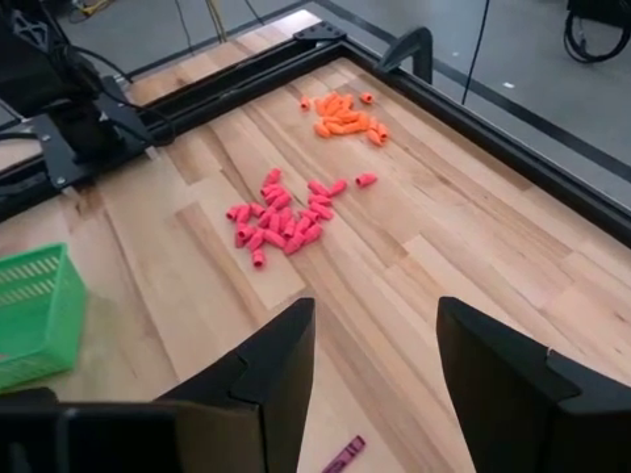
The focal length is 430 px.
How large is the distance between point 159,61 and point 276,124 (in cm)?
229.5

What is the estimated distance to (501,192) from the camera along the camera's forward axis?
42.8 centimetres

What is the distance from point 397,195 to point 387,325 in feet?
0.498

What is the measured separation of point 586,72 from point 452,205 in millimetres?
1909

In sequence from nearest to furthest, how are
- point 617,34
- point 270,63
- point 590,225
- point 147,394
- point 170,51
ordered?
point 147,394 < point 590,225 < point 270,63 < point 617,34 < point 170,51

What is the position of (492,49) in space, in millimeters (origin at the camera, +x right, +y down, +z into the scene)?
(890, -942, 2084)

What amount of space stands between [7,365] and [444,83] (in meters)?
2.015

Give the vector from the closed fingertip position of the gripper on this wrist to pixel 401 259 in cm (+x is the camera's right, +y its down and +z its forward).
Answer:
(6.5, 0.2, 29.0)

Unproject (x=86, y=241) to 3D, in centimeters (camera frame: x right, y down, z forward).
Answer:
(-25.3, 0.5, 48.4)

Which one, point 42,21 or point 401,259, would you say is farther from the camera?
point 42,21

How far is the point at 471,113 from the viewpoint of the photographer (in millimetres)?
485

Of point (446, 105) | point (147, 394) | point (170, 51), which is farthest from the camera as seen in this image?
point (170, 51)

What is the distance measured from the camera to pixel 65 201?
1.747 feet

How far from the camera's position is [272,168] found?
50.8 centimetres

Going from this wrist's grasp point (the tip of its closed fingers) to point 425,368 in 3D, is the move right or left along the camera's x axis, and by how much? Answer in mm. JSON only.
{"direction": "right", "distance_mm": 70}

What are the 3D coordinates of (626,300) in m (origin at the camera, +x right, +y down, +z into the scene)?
(0.258, 0.053, 0.335)

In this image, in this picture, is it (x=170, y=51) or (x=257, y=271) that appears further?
(x=170, y=51)

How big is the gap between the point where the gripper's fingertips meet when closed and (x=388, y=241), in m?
0.311

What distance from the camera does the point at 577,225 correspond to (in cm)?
38.8

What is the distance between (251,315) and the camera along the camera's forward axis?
38.8 cm

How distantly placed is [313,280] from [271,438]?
338 millimetres

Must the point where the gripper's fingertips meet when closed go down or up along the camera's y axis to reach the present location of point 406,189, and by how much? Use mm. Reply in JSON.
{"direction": "up", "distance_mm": 69}

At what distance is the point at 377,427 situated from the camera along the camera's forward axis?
310 mm

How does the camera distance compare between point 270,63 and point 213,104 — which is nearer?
point 213,104

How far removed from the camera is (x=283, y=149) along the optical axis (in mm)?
527

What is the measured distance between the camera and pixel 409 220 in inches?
16.78

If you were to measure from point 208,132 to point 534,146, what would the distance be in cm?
145.0
